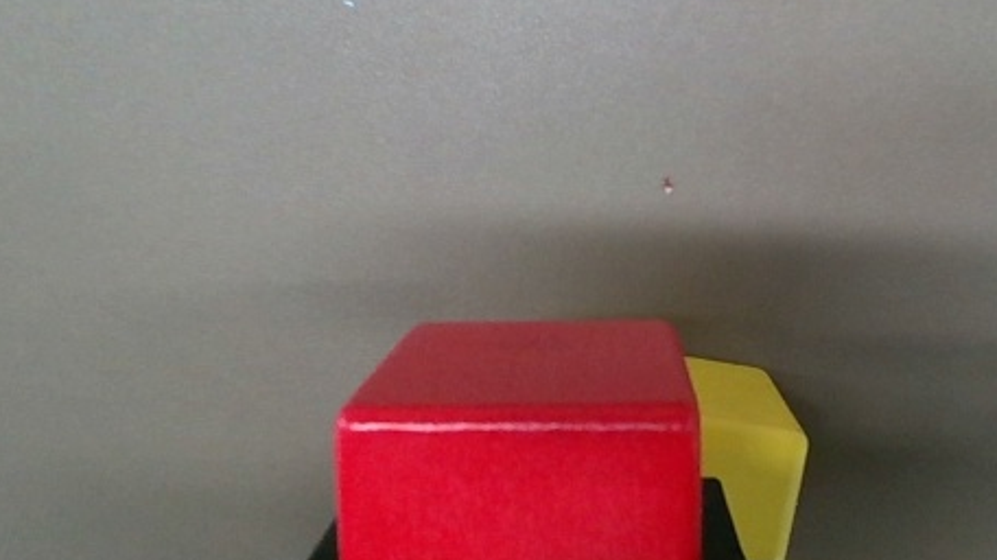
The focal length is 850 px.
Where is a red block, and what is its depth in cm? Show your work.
Location: (521, 512)
Endpoints: (339, 518), (698, 518)
Size in the image = 698 − 339 = 359 px
Real size ≈ 5.0 cm
Distance = focal length × real size / size in the image = 850 × 5.0 / 359 = 11.8 cm
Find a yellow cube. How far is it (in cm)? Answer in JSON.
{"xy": [753, 440], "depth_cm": 18.2}
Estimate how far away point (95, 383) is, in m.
0.233
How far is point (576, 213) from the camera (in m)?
0.226
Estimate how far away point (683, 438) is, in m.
0.115
